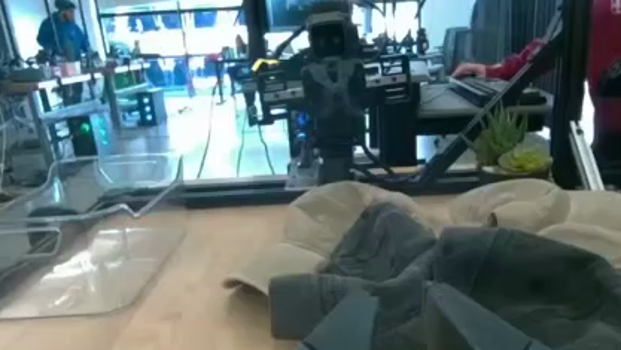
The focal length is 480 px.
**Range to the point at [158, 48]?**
Its depth is about 4.988 meters.

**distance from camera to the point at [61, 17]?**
About 4.833 meters.

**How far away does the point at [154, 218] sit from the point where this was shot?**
Estimated at 0.561 meters.

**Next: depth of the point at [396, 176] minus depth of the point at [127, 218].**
Close to 0.300 meters.

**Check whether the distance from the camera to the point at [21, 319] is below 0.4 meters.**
No

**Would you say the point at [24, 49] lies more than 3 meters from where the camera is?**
Yes

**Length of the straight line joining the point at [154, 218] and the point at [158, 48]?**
It's about 4.791 meters.

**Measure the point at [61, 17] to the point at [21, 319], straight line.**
I get 5.067 meters.

